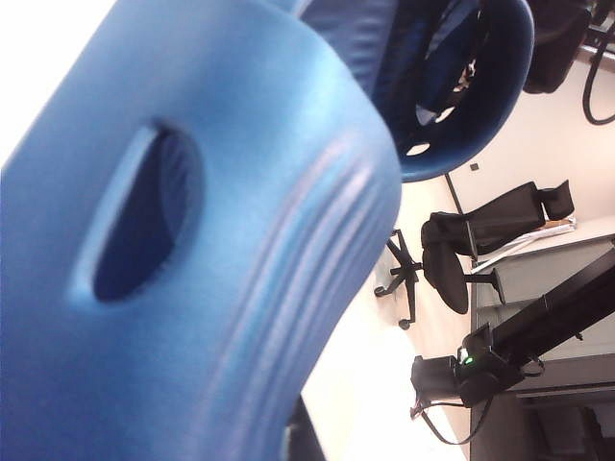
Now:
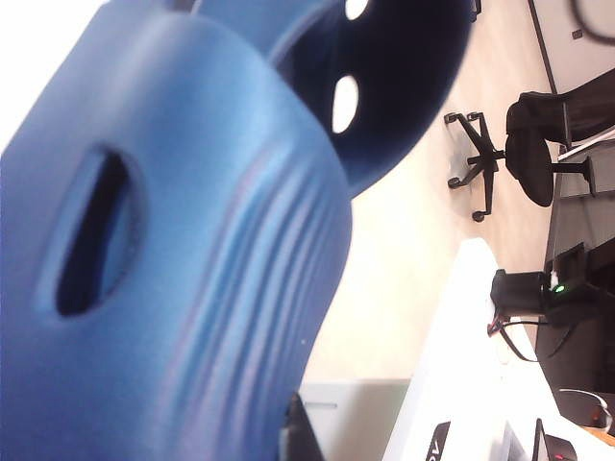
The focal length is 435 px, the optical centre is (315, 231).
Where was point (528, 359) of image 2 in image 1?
[449, 442]
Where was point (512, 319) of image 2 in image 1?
[432, 402]
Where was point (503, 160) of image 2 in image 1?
[421, 271]
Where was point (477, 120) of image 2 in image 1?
[395, 235]
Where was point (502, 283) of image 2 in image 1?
[420, 368]
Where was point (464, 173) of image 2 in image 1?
[388, 283]
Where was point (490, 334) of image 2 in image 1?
[413, 417]
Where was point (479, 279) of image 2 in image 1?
[399, 363]
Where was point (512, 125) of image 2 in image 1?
[426, 239]
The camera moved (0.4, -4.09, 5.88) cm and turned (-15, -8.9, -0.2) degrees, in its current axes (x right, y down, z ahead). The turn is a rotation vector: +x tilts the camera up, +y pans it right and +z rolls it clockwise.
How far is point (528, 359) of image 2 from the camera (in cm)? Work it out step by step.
Match in image 1: (449, 442)
Lens distortion: small
Corrected for the turn = (449, 442) rotated by (15, 8.9, 0.2) degrees = (511, 323)
Disparity in y = 323 − 359 = -36 px
Pixels from centre = 323 − 231 = 92 px
Depth = (focal length × move down − pixels from centre × move ahead) ÷ disparity = (435 × (-4.09) − 92 × 5.88) ÷ (-36) = (-1779.15 − 540.96) ÷ (-36) = -2320.11 ÷ (-36) = 64.4 cm
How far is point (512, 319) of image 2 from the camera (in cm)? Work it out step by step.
Match in image 1: (432, 402)
Lens distortion: small
Corrected for the turn = (432, 402) rotated by (15, 8.9, 0.2) degrees = (498, 286)
Disparity in y = 286 − 319 = -33 px
Pixels from centre = 286 − 231 = 55 px
Depth = (focal length × move down − pixels from centre × move ahead) ÷ disparity = (435 × (-4.09) − 55 × 5.88) ÷ (-33) = (-1779.15 − 323.4) ÷ (-33) = -2102.55 ÷ (-33) = 63.7 cm
